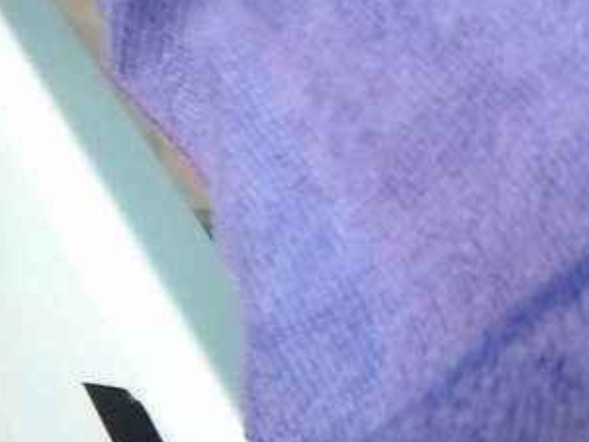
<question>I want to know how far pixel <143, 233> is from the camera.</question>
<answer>around 23.7 cm</answer>
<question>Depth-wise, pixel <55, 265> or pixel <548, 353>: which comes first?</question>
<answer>pixel <548, 353></answer>
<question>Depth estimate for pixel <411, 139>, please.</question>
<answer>around 12.6 cm</answer>
